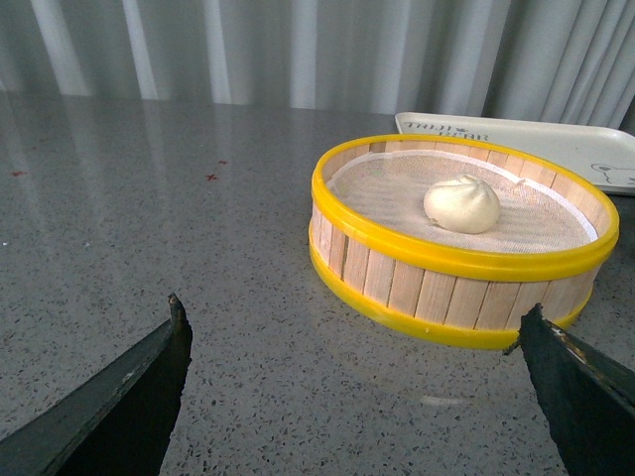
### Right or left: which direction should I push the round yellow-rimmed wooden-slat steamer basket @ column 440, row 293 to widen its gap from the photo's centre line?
right

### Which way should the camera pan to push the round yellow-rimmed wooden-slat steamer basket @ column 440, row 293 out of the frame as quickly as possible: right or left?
left

